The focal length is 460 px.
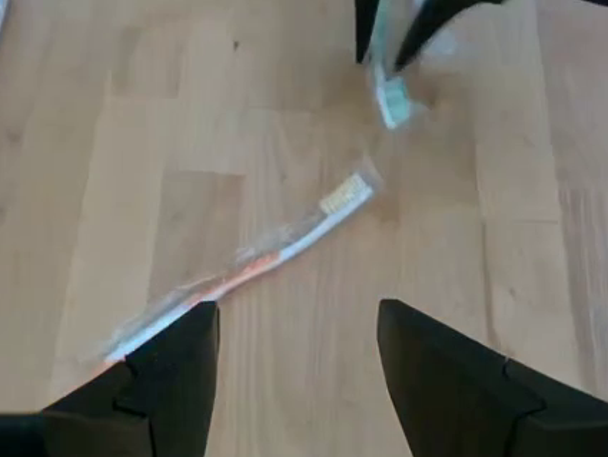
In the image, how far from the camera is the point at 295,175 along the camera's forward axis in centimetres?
27.7

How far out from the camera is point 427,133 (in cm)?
29.3

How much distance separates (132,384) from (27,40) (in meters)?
0.314

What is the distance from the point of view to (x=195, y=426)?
80 millimetres

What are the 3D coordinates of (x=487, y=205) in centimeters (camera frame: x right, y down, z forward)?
(10.5, -1.3, 28.2)

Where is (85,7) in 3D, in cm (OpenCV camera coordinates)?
(-14.9, -15.0, 30.1)

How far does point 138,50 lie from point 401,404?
282 mm

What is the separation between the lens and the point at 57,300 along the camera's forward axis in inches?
9.53

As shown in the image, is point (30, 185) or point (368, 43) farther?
point (368, 43)

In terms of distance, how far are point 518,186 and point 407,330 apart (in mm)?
227

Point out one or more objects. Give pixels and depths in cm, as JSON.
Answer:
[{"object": "orange-accented toothbrush", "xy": [249, 272], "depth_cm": 25.6}]

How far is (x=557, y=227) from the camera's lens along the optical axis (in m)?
0.281

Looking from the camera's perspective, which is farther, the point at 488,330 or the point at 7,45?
the point at 7,45

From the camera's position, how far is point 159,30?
300 mm

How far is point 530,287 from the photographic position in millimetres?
269

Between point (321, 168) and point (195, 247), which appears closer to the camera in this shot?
point (195, 247)

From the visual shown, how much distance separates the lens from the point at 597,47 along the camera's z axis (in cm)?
32.2

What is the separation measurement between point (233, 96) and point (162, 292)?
0.426 ft
